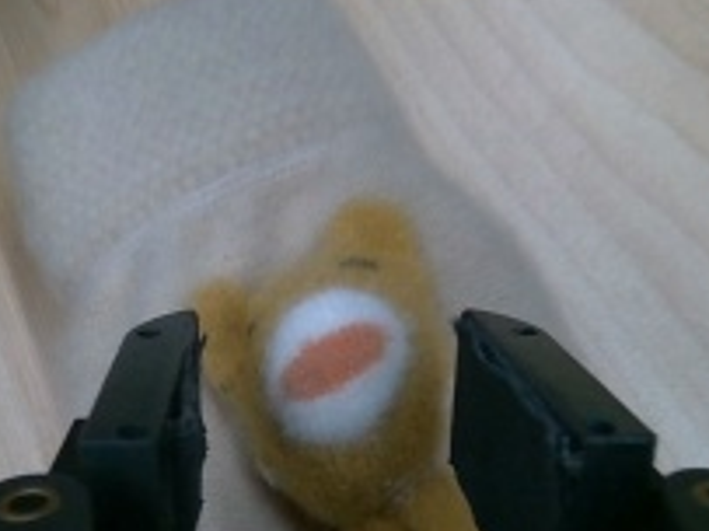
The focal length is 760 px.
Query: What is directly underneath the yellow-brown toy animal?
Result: A pale piece of fabric
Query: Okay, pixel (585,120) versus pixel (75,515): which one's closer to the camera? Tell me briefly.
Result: Should be pixel (75,515).
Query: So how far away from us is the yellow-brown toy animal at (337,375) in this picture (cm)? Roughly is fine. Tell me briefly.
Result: It's about 10 centimeters away.
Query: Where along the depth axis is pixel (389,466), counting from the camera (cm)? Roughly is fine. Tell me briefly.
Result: Close to 10 centimeters.
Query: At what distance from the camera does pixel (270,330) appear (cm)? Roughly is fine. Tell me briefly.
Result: Approximately 11 centimeters.
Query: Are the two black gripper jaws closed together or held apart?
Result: The gripper jaws are held apart.
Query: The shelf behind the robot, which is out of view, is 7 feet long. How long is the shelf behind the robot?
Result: The shelf behind the robot is 7 feet long.
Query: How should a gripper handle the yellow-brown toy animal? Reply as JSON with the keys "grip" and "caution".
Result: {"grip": "close gently around the body", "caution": "it is soft, so avoid squeezing hard or pulling on its ears"}
